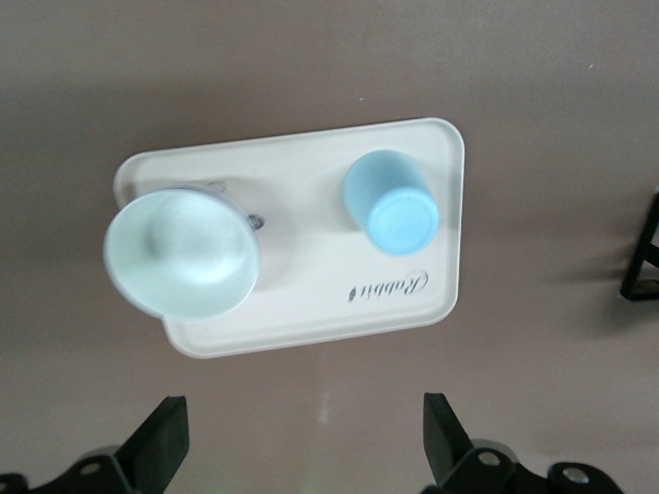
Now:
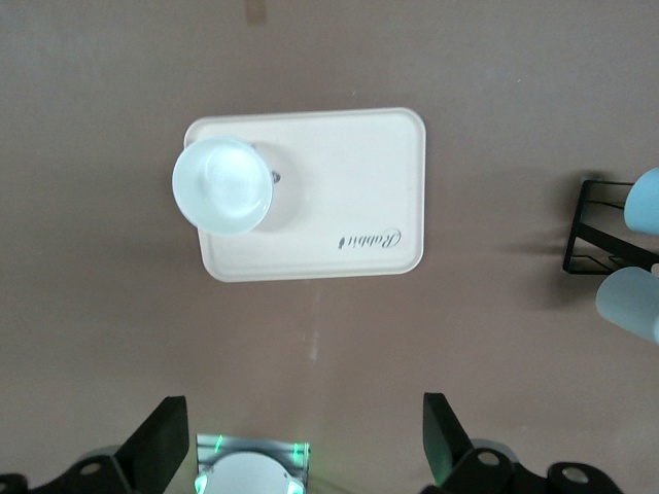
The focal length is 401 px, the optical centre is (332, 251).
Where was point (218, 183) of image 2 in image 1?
[177, 242]
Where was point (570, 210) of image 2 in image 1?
[635, 228]
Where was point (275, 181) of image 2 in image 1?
[257, 228]
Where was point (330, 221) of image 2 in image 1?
[335, 271]
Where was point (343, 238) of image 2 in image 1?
[354, 288]
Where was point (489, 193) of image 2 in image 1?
[540, 217]
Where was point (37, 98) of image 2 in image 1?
out of view
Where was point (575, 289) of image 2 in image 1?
[630, 314]
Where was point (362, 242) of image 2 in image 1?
[379, 290]
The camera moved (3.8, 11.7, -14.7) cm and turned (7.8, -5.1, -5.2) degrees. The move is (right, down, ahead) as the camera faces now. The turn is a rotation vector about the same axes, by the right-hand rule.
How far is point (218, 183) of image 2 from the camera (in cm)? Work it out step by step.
Same point in image 1: (177, 242)
Lens distortion: small
Corrected for the turn = (177, 242) rotated by (-7.8, 5.1, 5.2) degrees = (215, 284)
Disparity in y = 284 - 183 = 101 px
Pixels from centre = 284 - 251 = 33 px
Depth = (focal length × move down - pixels from centre × move ahead) / disparity = (401 × 11.7 - 33 × (-14.7)) / 101 = (4691.7 - (-485.1)) / 101 = 5176.8 / 101 = 51.3 cm
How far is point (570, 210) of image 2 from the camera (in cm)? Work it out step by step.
Same point in image 1: (635, 228)
Lens distortion: small
Corrected for the turn = (635, 228) rotated by (-7.8, 5.1, 5.2) degrees = (696, 315)
Disparity in x = 696 - 570 = 126 px
Pixels from centre = 696 - 332 = 364 px
Depth = (focal length × move right - pixels from centre × move ahead) / disparity = (401 × 3.8 - 364 × (-14.7)) / 126 = (1523.8 - (-5350.8)) / 126 = 6874.6 / 126 = 54.6 cm
